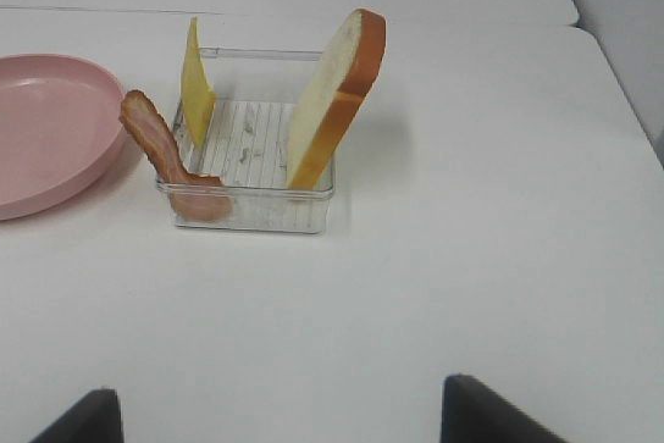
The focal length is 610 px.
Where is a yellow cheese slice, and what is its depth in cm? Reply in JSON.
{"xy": [198, 98], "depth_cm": 54.0}
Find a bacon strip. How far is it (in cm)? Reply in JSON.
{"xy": [144, 123], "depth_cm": 43.7}
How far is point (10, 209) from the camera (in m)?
0.470
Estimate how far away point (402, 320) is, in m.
0.427
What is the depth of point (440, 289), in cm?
44.3
